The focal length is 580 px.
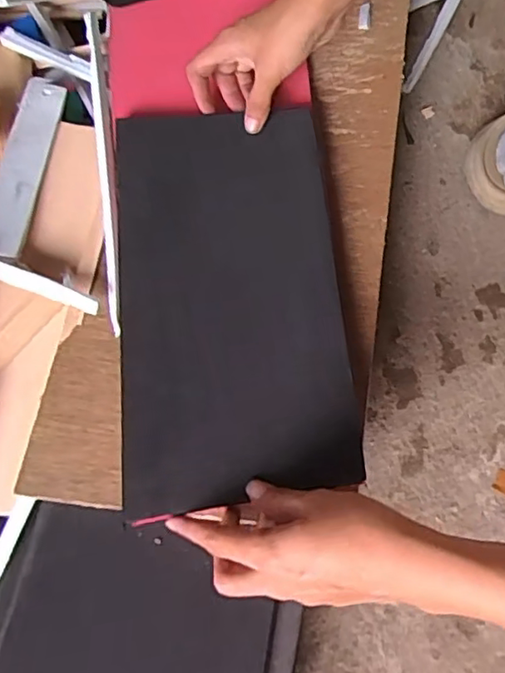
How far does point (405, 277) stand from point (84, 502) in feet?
0.989

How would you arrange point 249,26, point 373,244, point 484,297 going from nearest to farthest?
point 249,26, point 373,244, point 484,297

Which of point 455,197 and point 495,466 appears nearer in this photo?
point 495,466

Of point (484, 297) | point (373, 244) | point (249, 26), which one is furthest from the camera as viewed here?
point (484, 297)

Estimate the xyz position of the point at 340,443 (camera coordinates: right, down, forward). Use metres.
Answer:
(0.063, 0.069, 0.400)

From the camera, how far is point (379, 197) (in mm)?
448

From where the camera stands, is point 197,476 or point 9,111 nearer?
point 197,476

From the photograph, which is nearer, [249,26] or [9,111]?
[249,26]

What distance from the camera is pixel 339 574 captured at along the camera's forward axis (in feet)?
1.051

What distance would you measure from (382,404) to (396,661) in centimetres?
18.1

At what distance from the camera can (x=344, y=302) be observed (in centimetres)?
43.4

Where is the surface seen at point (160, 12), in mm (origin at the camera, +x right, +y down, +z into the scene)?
(-80, -290, 493)

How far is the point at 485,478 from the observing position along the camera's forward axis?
46.6 centimetres

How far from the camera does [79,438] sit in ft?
1.414

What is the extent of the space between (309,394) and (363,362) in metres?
0.046

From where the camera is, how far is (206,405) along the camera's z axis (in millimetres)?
413

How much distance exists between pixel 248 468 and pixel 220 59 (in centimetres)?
28.9

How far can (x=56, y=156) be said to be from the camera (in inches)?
18.54

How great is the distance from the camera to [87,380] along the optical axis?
439 millimetres

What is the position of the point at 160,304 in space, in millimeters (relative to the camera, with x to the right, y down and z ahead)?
(-62, -27, 433)

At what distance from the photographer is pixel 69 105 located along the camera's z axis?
49.2cm

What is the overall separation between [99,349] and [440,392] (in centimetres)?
27.2

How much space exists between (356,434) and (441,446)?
0.113 m
